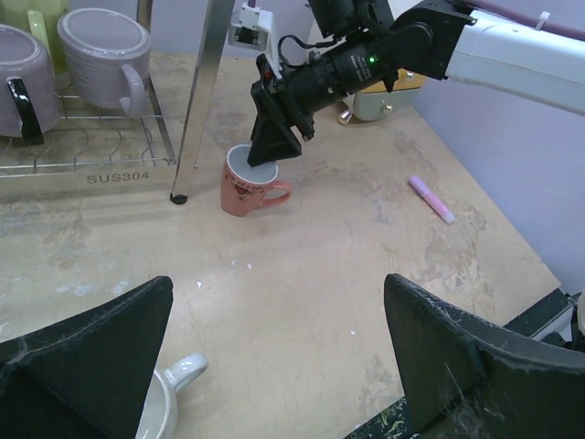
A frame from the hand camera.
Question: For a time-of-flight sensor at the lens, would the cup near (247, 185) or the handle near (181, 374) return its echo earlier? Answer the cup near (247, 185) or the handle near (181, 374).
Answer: the handle

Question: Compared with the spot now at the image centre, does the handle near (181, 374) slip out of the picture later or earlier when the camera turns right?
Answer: earlier

